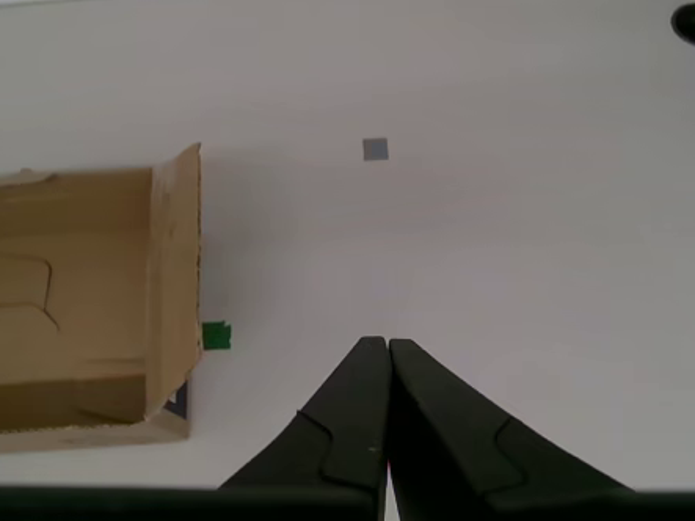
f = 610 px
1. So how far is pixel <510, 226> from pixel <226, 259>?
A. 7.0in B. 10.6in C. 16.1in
B.
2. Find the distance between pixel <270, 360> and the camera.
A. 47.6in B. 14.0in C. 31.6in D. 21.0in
D.
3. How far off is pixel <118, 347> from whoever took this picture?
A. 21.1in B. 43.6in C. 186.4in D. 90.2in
A.
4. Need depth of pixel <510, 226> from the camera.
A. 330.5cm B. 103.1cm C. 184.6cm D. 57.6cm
D.
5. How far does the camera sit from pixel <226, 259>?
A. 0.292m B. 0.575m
B.
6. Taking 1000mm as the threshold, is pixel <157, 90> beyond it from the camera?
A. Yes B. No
B.
